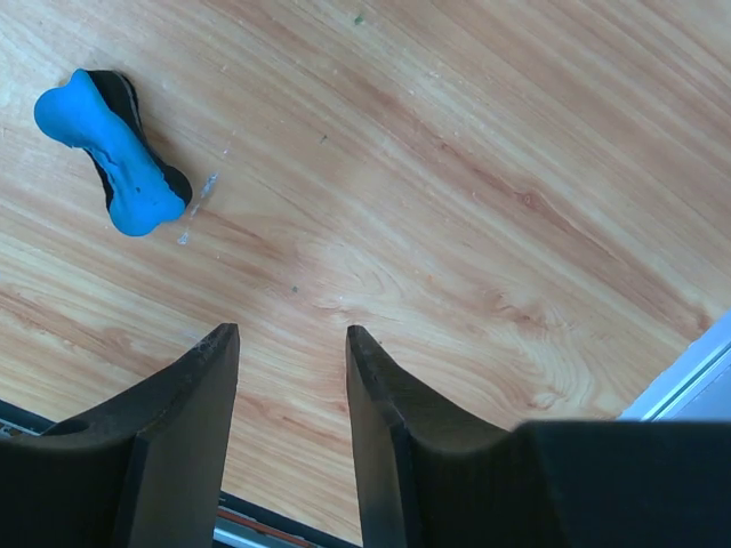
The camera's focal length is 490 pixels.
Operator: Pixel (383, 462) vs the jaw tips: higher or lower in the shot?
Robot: Lower
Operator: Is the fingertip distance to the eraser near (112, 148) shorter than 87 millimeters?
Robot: No
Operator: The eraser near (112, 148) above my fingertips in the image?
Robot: Yes
